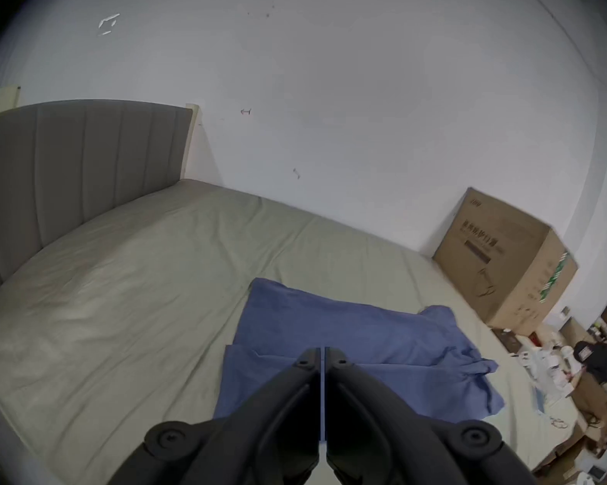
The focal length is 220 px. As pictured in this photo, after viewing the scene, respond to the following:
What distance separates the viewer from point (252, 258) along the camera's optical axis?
1.872ft

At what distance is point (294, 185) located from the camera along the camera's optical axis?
3.526ft

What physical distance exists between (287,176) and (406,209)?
2.145ft

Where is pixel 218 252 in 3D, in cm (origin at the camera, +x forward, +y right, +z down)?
(54.5, -22.0, 2.3)

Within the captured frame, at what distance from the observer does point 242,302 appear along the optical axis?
1.371 feet

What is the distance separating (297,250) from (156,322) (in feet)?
1.521

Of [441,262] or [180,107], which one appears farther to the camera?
[441,262]

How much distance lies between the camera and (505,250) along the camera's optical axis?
0.669 metres

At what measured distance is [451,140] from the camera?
906mm

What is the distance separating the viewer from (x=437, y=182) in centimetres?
101.5

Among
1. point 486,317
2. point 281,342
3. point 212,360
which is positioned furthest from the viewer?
point 486,317

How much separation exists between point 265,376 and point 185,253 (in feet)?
1.173

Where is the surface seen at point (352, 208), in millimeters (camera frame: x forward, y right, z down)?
(1111, 255, -181)

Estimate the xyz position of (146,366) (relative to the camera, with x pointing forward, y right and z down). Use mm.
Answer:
(230, -232, 171)

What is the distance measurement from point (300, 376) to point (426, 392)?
0.412 meters

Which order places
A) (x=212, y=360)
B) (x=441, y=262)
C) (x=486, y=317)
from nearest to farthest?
(x=212, y=360)
(x=486, y=317)
(x=441, y=262)

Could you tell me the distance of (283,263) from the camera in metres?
0.598

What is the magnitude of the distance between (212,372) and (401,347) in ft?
1.294

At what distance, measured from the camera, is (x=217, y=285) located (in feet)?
1.436

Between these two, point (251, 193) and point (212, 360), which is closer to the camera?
point (212, 360)

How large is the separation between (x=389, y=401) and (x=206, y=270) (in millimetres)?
482

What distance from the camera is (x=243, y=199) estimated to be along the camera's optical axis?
967 mm

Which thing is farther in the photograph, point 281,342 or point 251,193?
point 251,193
